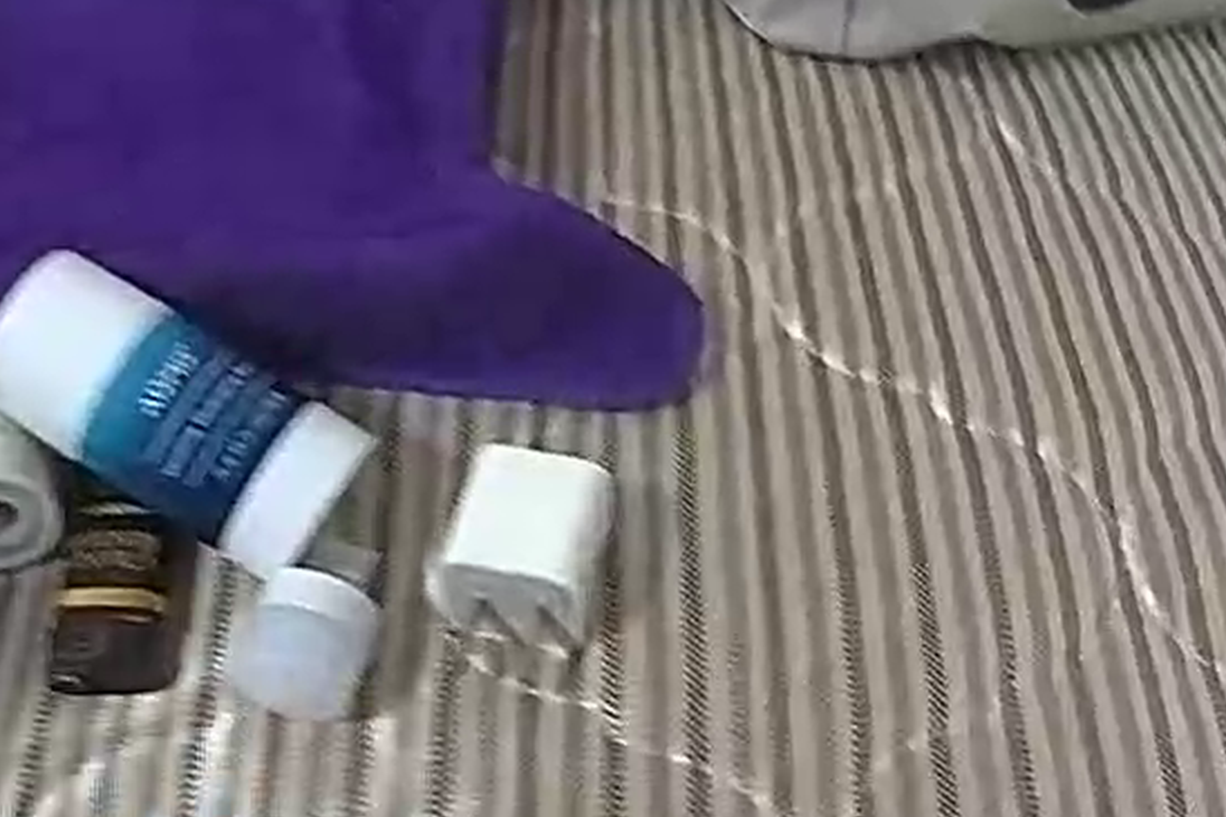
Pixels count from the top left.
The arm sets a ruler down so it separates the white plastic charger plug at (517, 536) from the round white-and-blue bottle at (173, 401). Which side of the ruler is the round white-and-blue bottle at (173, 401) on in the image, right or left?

Left.

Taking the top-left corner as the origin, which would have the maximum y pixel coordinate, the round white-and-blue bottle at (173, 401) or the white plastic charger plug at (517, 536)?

The white plastic charger plug.

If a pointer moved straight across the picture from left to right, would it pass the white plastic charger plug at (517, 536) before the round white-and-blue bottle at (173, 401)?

No.

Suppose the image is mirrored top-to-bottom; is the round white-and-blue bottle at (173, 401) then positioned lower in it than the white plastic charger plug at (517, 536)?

Yes.

